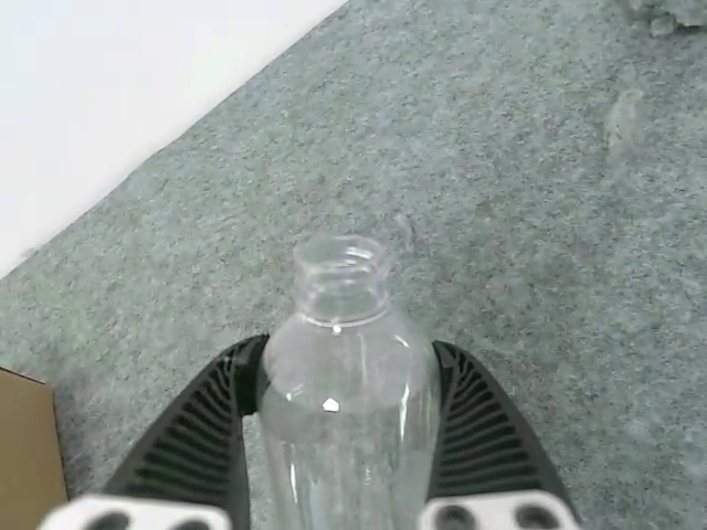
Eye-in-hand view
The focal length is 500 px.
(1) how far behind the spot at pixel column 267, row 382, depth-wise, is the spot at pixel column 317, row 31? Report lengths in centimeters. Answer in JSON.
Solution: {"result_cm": 37.1}
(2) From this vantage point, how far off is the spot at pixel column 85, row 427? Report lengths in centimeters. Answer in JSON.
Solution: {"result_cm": 32.3}
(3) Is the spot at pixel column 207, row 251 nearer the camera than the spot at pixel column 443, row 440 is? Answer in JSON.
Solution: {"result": false}
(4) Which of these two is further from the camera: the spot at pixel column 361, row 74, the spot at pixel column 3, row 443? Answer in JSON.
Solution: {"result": "spot at pixel column 361, row 74"}
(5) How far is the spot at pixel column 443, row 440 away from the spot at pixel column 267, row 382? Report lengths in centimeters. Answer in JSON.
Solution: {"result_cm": 4.4}
